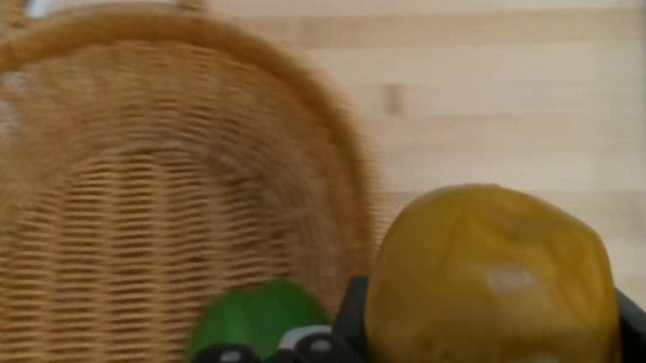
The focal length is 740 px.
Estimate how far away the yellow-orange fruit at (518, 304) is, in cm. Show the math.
Physical size ≈ 4.9 cm
Edges: (365, 304), (617, 304)
Size in the image = 617 − 365 = 252 px
Depth = focal length × physical size / size in the image = 740 × 4.9 / 252 = 14.4 cm
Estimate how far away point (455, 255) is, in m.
0.14
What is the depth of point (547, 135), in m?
0.42
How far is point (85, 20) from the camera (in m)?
0.39
